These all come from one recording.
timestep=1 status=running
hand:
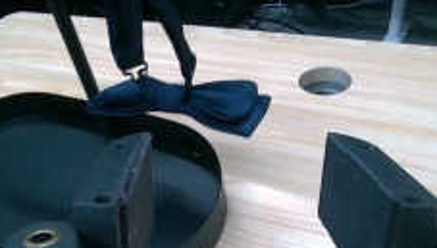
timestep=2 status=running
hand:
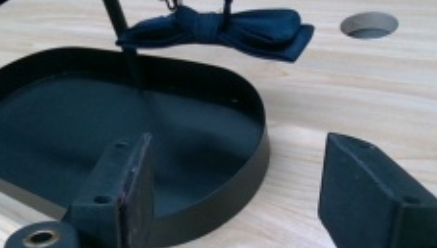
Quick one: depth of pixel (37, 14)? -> 588 millimetres
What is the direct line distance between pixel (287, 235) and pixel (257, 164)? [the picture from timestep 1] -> 74 millimetres
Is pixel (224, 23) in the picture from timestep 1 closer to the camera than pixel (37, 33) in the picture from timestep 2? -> nope
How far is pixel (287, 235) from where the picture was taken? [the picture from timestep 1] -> 279 millimetres
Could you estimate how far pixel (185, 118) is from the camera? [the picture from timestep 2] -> 333 millimetres
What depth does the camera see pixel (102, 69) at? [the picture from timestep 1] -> 499 millimetres
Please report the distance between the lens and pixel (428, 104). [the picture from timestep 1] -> 365 millimetres
